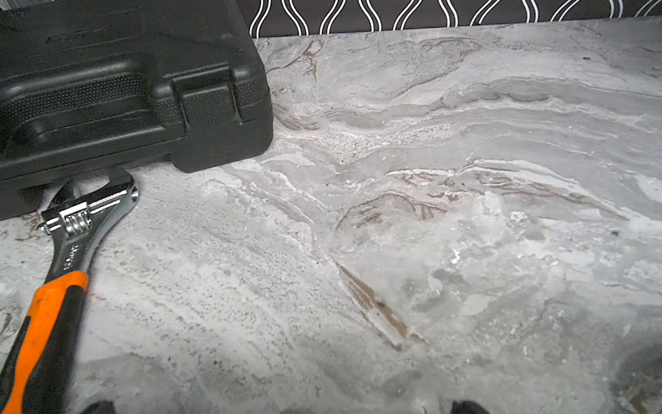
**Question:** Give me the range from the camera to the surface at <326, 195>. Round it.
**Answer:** 22 centimeters.

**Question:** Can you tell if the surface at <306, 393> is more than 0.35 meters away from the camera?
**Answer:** No.

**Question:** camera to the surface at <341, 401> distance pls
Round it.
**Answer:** 14 centimeters.

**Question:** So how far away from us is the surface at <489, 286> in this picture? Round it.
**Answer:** 18 centimeters.

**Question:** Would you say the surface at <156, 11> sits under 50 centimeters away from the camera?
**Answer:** Yes.

